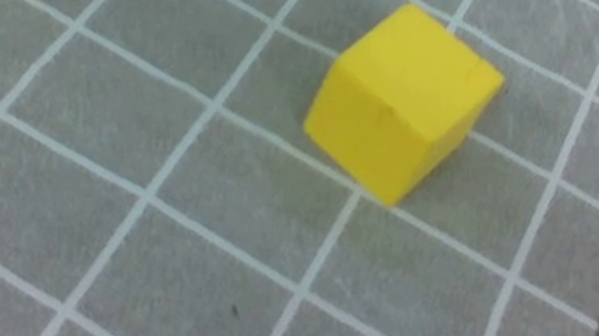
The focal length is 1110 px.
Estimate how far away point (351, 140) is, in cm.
31.4
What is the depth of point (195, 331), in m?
0.284
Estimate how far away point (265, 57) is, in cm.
34.2
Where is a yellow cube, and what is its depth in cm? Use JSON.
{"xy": [403, 98], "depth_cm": 29.8}
